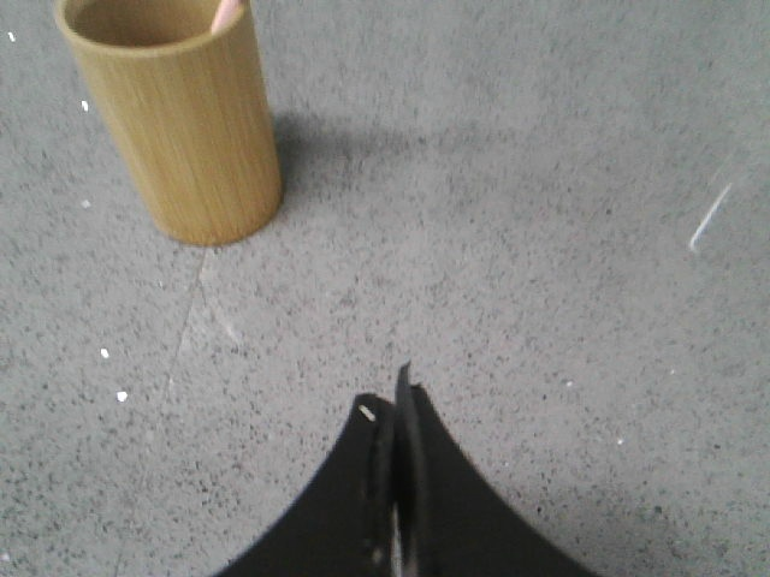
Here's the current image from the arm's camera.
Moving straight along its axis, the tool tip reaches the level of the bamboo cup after 16.6 centimeters.
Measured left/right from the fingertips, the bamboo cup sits 9.1 centimeters left.
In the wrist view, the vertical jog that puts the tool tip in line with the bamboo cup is 5.6 centimeters up.
